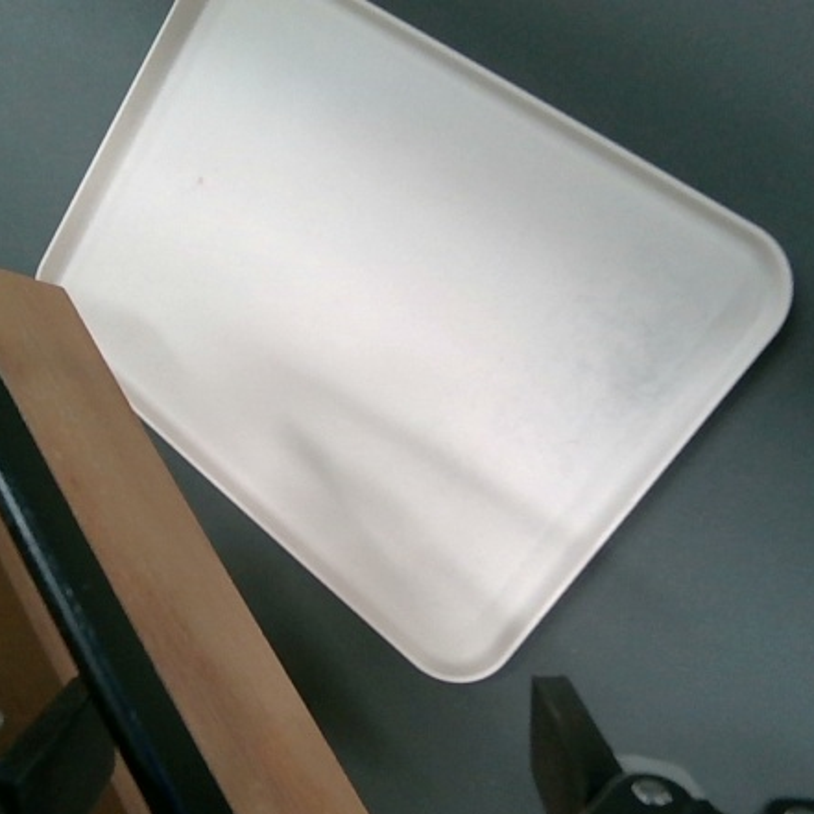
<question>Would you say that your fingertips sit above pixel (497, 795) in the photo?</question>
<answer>yes</answer>
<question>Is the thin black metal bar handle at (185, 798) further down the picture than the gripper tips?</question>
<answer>yes</answer>
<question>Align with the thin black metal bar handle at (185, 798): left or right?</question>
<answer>left</answer>
